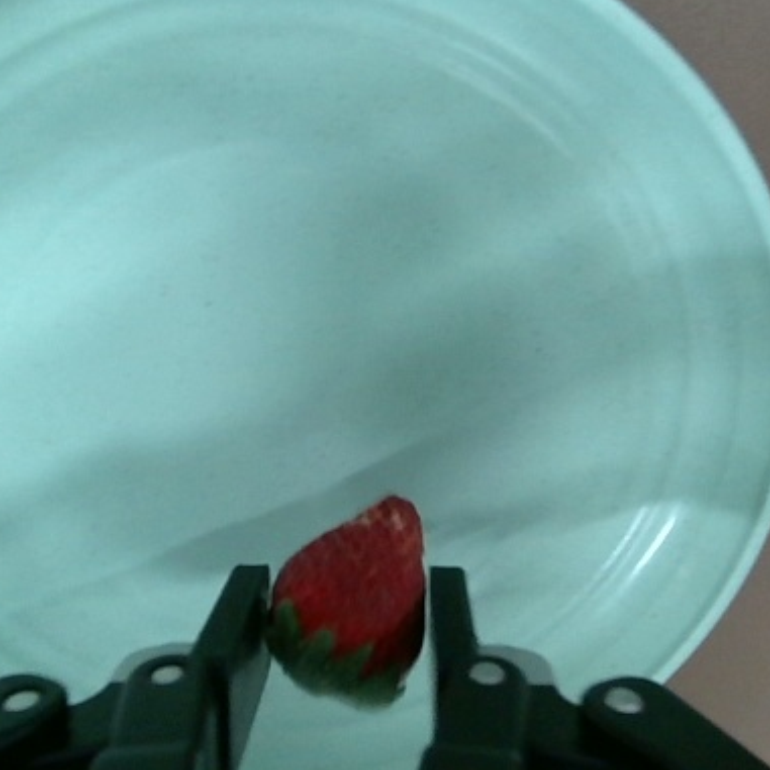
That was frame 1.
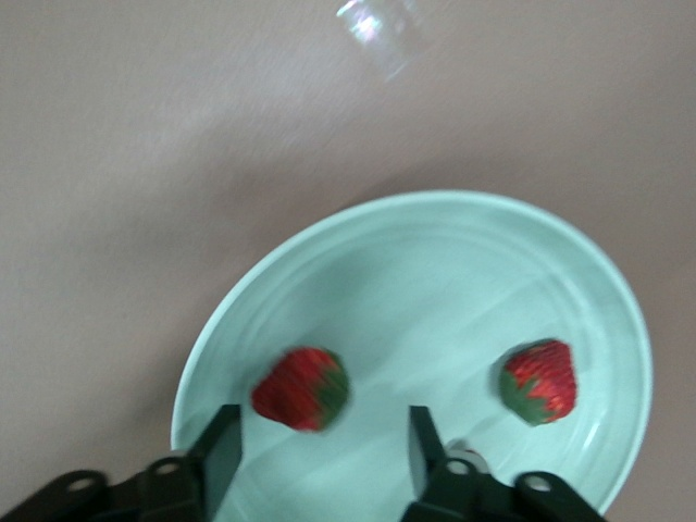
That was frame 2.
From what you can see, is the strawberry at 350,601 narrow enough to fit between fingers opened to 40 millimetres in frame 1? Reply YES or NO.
YES
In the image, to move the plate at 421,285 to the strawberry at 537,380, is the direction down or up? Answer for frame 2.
Down
